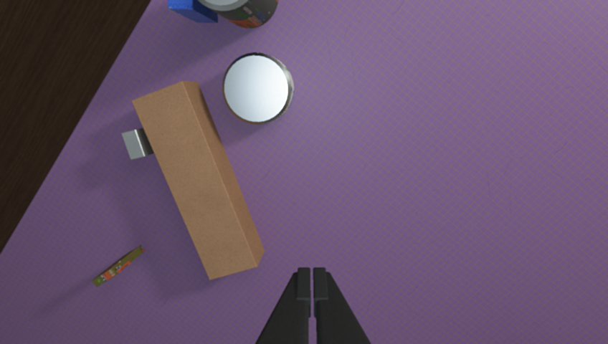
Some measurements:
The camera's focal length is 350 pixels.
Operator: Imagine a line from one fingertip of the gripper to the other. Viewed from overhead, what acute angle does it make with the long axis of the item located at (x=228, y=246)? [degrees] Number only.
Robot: 72
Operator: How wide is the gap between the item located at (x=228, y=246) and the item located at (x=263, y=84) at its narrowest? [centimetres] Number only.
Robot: 3
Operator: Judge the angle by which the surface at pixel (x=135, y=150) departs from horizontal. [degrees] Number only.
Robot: 0
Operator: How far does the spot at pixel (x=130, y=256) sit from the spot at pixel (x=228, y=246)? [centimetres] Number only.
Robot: 15
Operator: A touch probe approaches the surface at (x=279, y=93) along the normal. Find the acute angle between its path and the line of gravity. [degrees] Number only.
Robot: 0
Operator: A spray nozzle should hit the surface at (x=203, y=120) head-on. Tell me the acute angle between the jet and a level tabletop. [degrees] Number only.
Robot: 0
